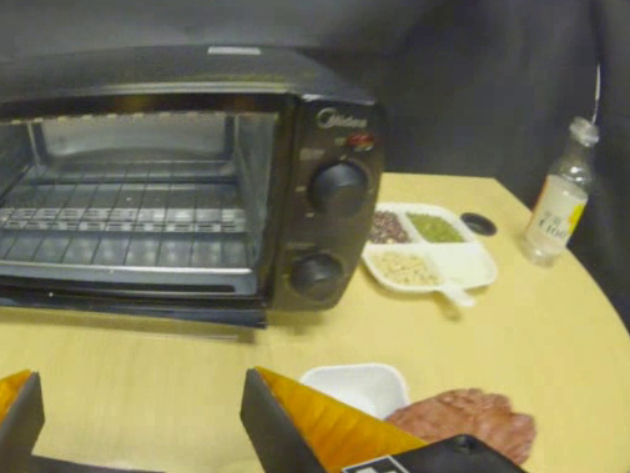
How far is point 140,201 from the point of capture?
35.9 centimetres

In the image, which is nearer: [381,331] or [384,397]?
[384,397]

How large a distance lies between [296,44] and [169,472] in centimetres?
60.6

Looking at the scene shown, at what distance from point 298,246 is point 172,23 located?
1.462 feet

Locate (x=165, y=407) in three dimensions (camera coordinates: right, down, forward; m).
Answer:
(-0.087, 0.130, 0.228)

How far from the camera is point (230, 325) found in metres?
0.279

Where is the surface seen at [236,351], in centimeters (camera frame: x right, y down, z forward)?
(-5.3, 9.7, 28.3)

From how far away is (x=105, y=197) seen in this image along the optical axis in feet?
1.156

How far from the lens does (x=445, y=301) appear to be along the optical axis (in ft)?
1.219

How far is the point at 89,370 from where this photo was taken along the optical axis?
0.233 meters

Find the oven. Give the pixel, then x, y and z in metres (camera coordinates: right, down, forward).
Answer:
[135,179], at (-0.187, -0.071, 0.388)

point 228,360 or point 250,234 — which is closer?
point 228,360

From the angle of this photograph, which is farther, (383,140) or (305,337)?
(305,337)

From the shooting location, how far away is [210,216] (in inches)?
13.89

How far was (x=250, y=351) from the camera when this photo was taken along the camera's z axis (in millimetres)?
286

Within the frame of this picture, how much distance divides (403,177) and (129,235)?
0.421 meters

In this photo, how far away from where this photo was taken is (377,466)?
84mm

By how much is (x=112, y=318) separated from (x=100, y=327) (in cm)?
1.4
